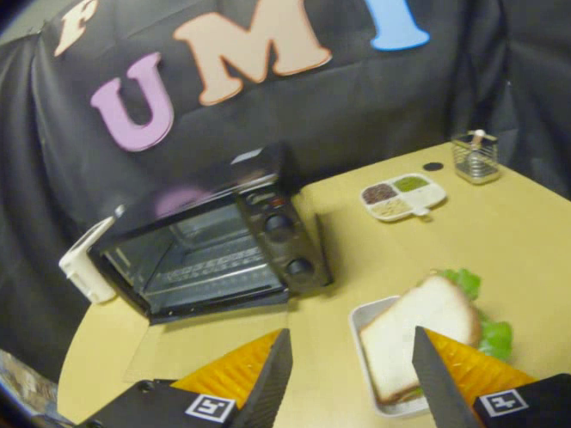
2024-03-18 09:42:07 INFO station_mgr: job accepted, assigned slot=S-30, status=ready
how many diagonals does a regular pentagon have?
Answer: a regular pentagon has five diagonals.
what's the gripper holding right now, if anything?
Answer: it doesn't seem to be holding anything
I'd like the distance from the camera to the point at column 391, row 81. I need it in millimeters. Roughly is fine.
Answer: Roughly 617mm.
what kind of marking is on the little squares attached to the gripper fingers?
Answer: black and white tag patterns
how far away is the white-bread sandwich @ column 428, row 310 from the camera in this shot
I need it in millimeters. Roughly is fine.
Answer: Roughly 181mm.
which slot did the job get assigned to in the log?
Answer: the job was assigned to slot S-30.
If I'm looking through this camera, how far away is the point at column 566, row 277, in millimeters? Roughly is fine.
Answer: Roughly 205mm.
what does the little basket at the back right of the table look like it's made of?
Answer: it looks like it's made of metal wire.
